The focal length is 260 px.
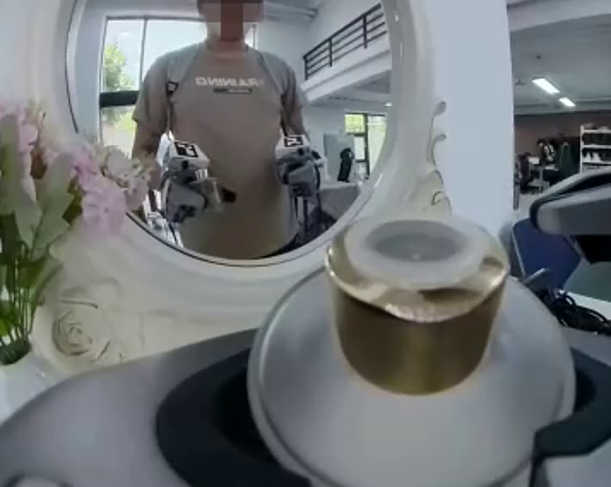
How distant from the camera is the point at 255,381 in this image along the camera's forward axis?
88mm

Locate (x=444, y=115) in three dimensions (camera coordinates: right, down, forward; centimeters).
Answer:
(25.5, -24.9, 40.5)

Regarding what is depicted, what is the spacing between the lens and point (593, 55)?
4.468ft

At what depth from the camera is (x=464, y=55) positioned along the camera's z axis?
41.2cm

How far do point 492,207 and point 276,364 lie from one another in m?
0.795

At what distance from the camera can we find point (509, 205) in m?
0.736

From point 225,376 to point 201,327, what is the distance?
0.244 m

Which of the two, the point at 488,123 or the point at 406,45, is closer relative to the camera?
the point at 406,45

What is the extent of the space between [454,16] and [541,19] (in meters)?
2.509

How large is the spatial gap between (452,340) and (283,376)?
0.182 ft

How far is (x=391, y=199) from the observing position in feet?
1.209

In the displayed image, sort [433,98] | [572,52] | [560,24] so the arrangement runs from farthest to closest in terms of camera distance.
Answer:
[572,52] > [560,24] > [433,98]

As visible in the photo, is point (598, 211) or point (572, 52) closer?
point (598, 211)

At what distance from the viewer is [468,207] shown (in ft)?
1.742

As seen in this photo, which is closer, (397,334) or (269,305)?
(397,334)

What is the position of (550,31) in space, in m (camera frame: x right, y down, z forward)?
(2.329, -2.202, 1.267)

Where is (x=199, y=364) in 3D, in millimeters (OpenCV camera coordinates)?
(-39, 42, 93)

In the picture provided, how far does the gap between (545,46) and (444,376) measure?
13.609 feet

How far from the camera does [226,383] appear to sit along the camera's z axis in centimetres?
8.6

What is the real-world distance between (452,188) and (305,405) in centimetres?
52.1

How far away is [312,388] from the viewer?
8.3cm

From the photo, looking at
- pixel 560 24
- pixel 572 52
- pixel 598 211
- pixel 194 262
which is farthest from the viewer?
pixel 572 52

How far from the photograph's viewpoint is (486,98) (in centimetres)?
50.8
